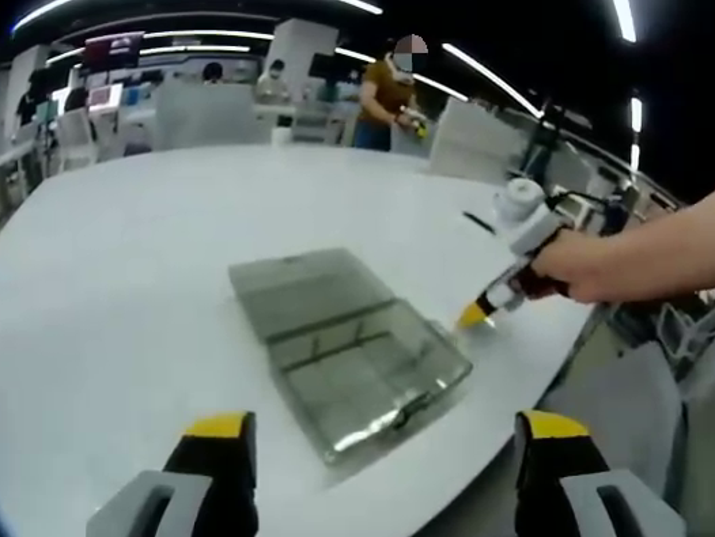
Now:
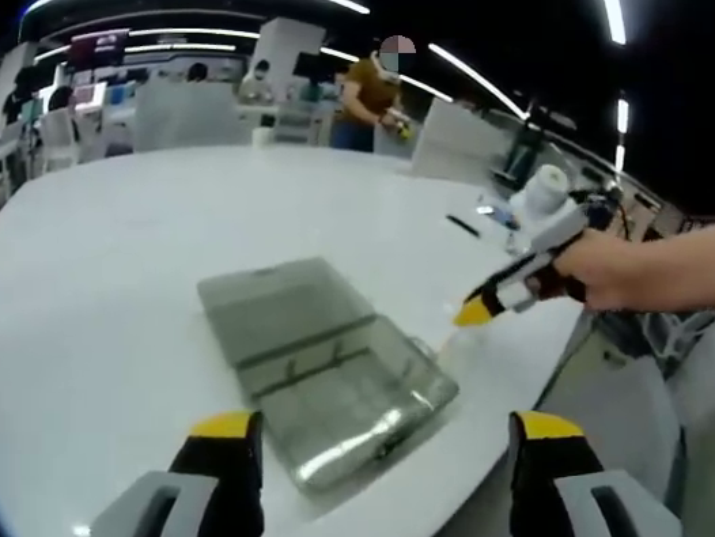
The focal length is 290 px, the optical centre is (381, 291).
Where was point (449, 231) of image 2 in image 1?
[465, 227]
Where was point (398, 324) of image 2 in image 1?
[417, 308]
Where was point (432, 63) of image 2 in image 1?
[447, 62]
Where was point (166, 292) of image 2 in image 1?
[195, 279]
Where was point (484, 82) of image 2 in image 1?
[499, 81]
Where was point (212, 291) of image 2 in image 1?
[243, 276]
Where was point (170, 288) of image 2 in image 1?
[199, 275]
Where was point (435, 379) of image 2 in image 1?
[451, 359]
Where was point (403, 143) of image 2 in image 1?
[419, 142]
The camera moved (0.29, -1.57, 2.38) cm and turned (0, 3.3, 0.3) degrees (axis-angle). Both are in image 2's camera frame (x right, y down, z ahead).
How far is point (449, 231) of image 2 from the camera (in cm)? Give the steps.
In image 1: (465, 227)
Lens distortion: small
Without the rotation = (465, 227) rotated by (0, -3.3, -0.3) degrees = (447, 228)
Parallax in y = 228 - 231 = -3 px, too small to triangulate
Depth ≈ 71.8 cm
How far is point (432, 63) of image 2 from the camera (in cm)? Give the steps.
In image 1: (447, 62)
Lens distortion: too large to triangulate
Depth ≈ 351.4 cm
